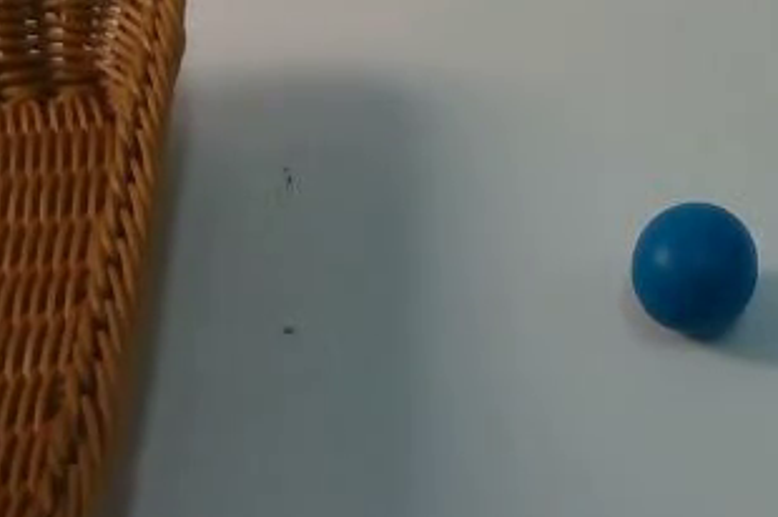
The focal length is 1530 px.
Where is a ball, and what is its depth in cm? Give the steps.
Pixel: (693, 264)
Endpoints: (664, 328), (724, 209)
Apparent size = sqrt((724 - 664)^2 + (328 - 209)^2) = 133 px
Actual size ≈ 4.2 cm
Distance from the camera = focal length * actual size / apparent size = 1530 * 4.2 / 133 = 48.3 cm
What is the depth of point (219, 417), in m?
0.475
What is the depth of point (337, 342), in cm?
49.6
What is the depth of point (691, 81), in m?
0.584
